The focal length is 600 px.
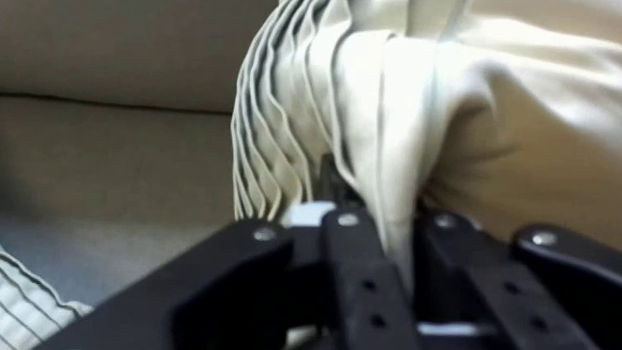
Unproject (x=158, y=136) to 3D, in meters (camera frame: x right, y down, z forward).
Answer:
(-0.140, -0.035, 0.534)

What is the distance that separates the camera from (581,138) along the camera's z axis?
0.150 metres

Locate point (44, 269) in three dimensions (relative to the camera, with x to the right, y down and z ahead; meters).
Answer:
(-0.218, 0.078, 0.473)

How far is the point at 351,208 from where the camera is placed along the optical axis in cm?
13.6

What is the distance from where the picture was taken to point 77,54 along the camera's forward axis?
1.562 feet

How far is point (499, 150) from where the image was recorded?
15.3cm

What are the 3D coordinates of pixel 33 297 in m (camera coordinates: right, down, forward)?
(-0.168, 0.074, 0.350)

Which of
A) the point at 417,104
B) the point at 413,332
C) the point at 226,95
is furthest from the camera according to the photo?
the point at 226,95

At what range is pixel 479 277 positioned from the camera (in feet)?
0.343

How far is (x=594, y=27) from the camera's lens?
0.530ft

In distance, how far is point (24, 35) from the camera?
1.521 feet

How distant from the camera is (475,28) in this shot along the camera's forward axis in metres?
0.162

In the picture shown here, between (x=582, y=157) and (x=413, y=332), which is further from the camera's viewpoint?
(x=582, y=157)

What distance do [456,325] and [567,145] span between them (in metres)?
0.063

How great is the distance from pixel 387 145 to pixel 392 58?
0.081 ft

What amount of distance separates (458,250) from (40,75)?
1.589 ft

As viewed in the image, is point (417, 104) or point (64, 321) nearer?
point (417, 104)

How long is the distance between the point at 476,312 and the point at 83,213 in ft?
1.490

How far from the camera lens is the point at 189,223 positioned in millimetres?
488

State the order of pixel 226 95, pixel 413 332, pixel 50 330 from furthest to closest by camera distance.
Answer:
pixel 226 95
pixel 50 330
pixel 413 332

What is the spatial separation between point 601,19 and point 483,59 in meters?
0.036

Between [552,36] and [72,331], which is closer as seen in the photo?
[72,331]
